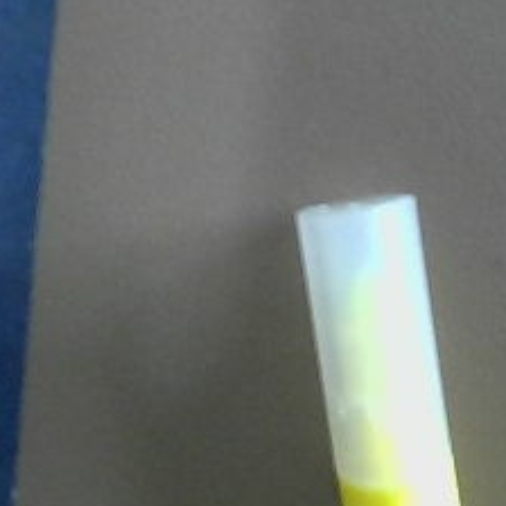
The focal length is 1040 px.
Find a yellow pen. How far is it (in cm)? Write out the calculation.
Position in the image: (362, 247)
Edges: (339, 481), (453, 464)
Size in pixels = sqrt((453 - 339)^2 + (481 - 464)^2) = 115 px
True size: about 1.5 cm
Distance from the camera = focal length * true size / size in pixels = 1040 * 1.5 / 115 = 13.6 cm
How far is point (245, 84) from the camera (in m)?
0.143
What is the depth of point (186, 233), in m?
0.144
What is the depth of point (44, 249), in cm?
14.5
